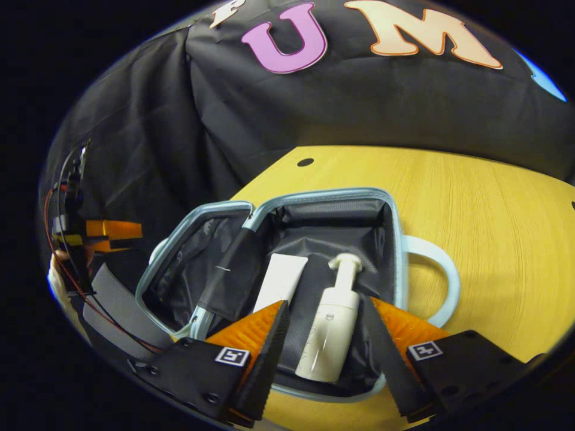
Estimate the distance between the camera and pixel [276, 203]. -> Approximately 35.1 cm.
Estimate the distance between the camera and pixel [173, 241]. -> Approximately 40.4 cm.
Estimate the distance between the camera and pixel [472, 237]. -> Approximately 21.0 cm.
Estimate the distance between the camera and pixel [267, 122]. -> Approximately 69.7 cm.
Estimate the distance between the camera and pixel [320, 118]. -> Approximately 57.1 cm.
